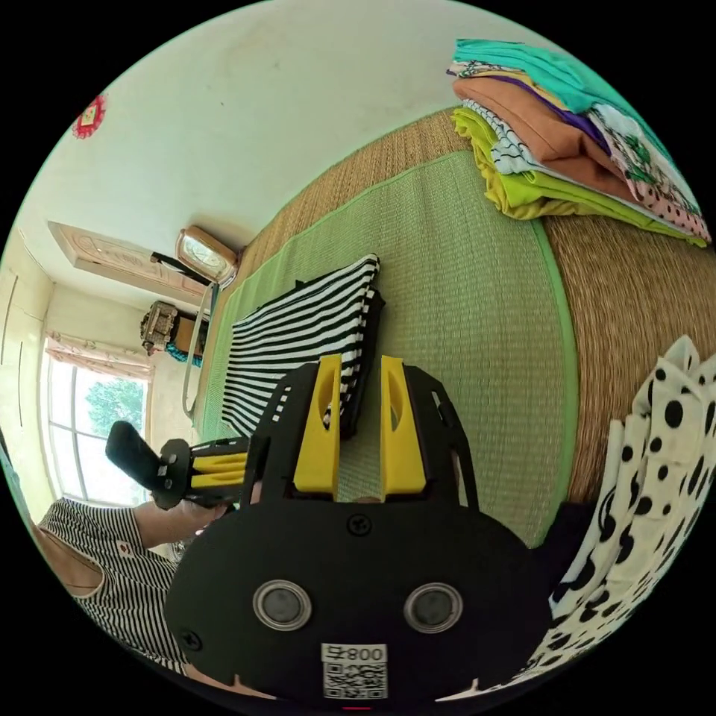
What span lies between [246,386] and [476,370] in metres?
0.502

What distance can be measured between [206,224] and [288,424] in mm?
1107

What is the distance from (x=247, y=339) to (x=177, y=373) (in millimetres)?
2867

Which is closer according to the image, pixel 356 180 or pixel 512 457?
pixel 512 457

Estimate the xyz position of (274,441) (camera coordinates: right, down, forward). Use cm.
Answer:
(-3.2, 2.9, 7.0)

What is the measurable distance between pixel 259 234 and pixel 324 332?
31.09 inches

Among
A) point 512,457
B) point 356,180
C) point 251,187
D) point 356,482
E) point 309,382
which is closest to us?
point 309,382

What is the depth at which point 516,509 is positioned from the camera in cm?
11.4

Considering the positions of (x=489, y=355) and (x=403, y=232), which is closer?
(x=489, y=355)

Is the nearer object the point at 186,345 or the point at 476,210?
the point at 476,210

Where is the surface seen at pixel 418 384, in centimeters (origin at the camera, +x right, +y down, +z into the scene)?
(2.8, 1.1, 9.7)

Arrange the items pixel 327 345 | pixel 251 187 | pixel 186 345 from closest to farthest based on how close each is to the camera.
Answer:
pixel 327 345
pixel 251 187
pixel 186 345

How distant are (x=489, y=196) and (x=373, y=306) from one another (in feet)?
0.611

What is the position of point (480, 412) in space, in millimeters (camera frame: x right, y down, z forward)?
(104, 43, 158)

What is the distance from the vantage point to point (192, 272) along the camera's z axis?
40.62 inches

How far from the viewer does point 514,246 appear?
6.07 inches

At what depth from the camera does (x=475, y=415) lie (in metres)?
0.161

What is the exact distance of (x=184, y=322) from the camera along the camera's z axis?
189.1 centimetres

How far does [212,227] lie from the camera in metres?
0.696

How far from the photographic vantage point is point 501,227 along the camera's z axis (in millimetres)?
162

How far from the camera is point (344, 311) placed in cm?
26.2

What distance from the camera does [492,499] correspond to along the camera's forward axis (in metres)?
0.131

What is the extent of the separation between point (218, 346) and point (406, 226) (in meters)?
0.922
